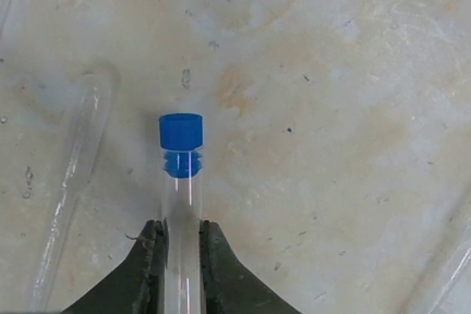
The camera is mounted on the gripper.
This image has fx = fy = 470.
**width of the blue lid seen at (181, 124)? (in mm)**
12 millimeters

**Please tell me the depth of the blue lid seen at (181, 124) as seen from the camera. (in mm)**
The camera is 134 millimeters from the blue lid seen at (181, 124).

